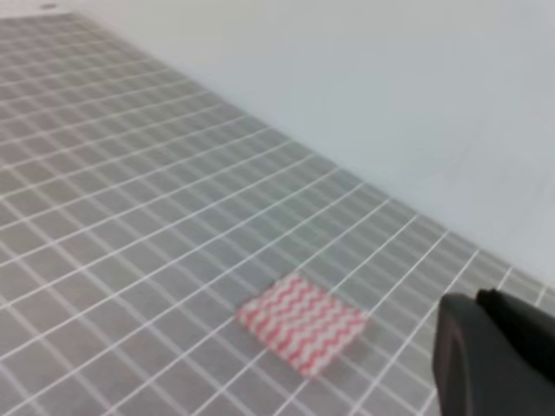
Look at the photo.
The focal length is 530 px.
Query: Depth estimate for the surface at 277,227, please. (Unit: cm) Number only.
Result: 67.8
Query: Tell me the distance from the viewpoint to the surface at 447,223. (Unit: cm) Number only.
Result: 78.0
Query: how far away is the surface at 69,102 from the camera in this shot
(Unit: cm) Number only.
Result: 80.5
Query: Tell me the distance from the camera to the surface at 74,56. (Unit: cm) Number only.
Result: 94.0
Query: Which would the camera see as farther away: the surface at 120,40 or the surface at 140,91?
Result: surface at 120,40
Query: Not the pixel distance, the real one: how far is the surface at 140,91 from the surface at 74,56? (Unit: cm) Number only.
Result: 15.1
